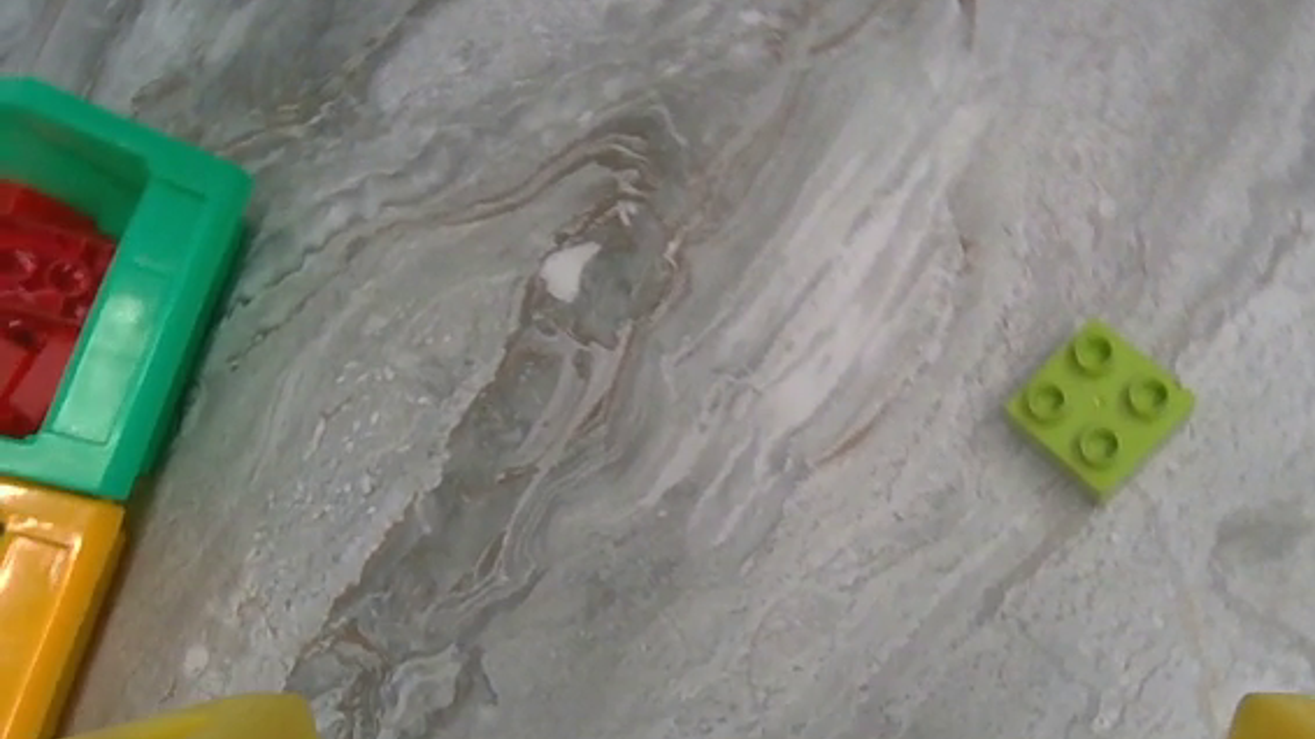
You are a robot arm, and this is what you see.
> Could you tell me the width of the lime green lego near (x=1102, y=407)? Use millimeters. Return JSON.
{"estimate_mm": 32}
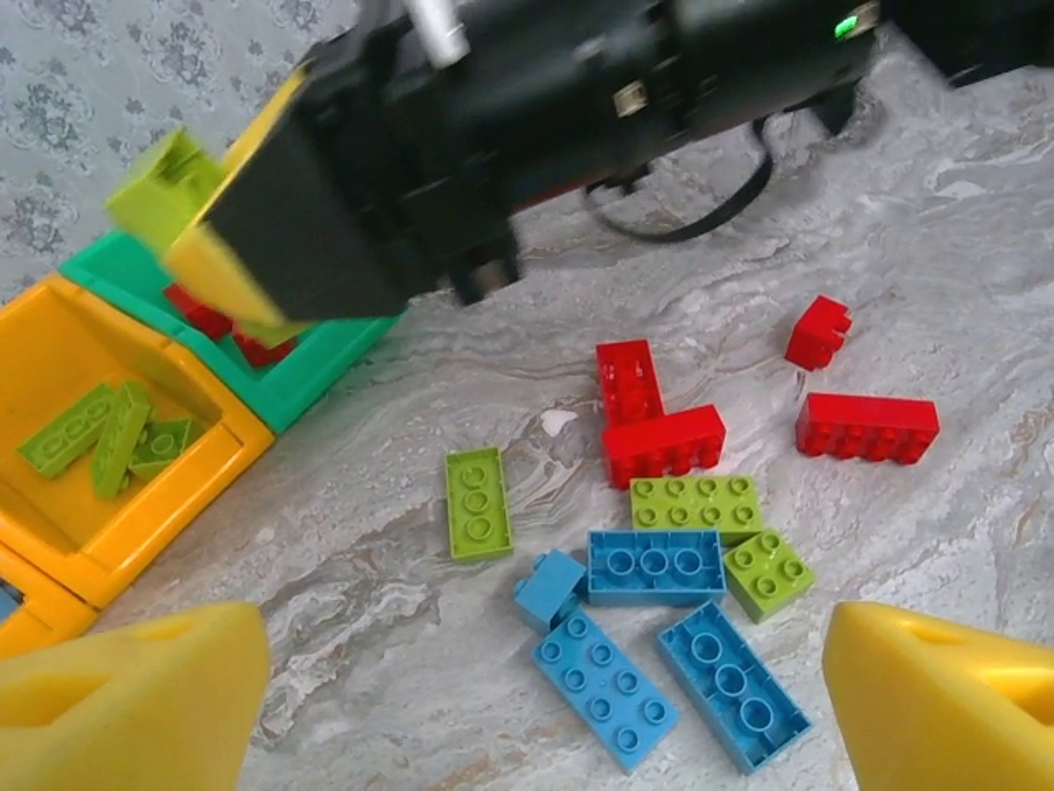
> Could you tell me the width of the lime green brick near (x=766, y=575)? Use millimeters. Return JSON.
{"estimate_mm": 36}
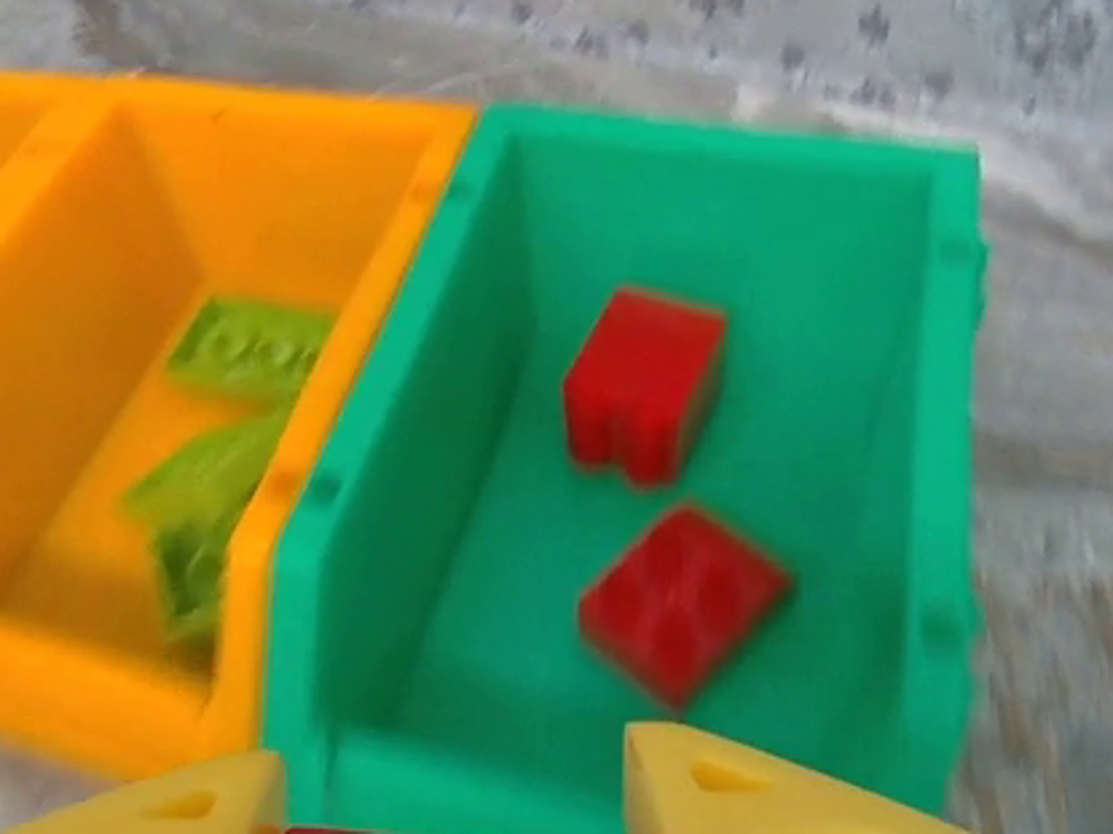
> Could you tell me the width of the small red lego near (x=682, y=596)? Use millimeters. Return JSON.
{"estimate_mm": 42}
